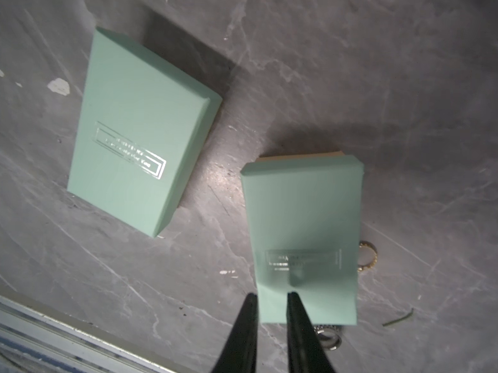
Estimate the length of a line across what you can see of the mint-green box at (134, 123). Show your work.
Actual span ≈ 8.0 cm
Edges: (98, 207), (162, 58)
Apparent span = √((162 − 98)² + (207 − 58)²) = 162 px
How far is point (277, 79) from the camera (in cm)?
11.0
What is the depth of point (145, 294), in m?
0.177
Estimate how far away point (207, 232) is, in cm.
14.9
